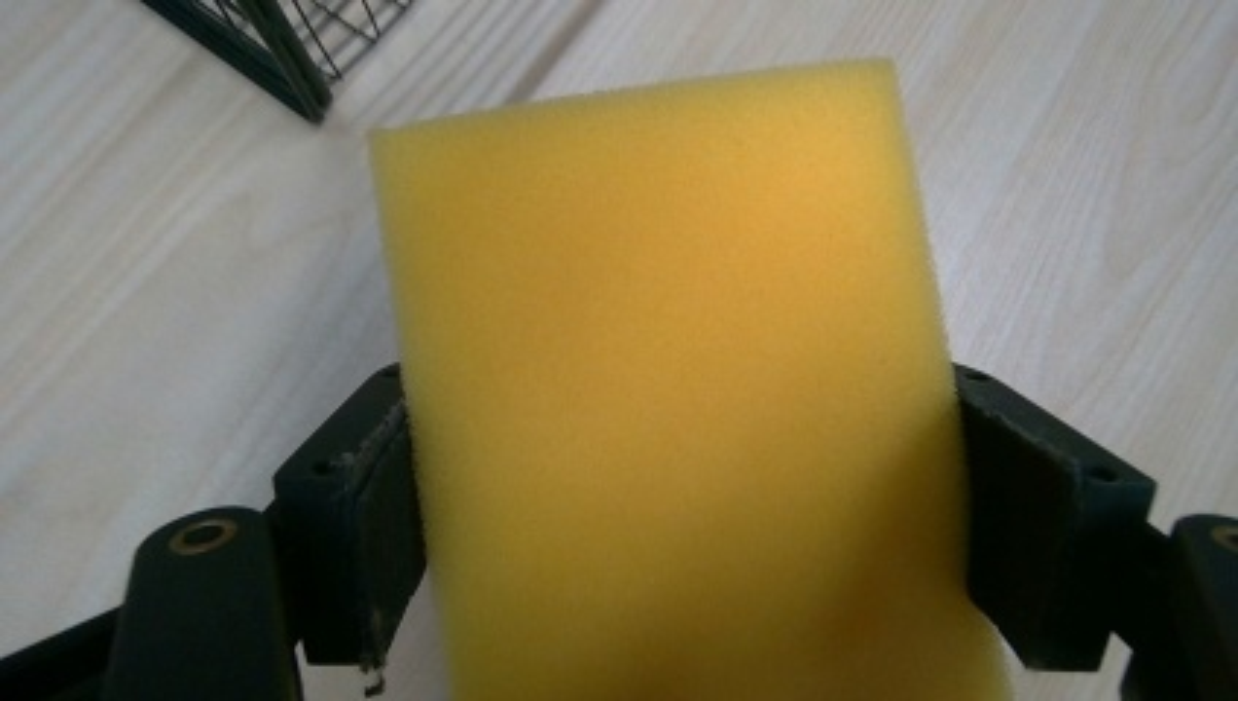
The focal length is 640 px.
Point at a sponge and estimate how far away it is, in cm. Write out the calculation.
Position in the image: (673, 343)
Edges: (420, 450), (949, 375)
Size in the image = sqrt((949 - 420)**2 + (450 - 375)**2) = 534 px
True size ~ 6.8 cm
Depth = focal length * true size / size in the image = 640 * 6.8 / 534 = 8.1 cm
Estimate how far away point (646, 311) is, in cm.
7.4
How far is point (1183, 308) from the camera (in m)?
0.166
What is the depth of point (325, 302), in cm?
14.5
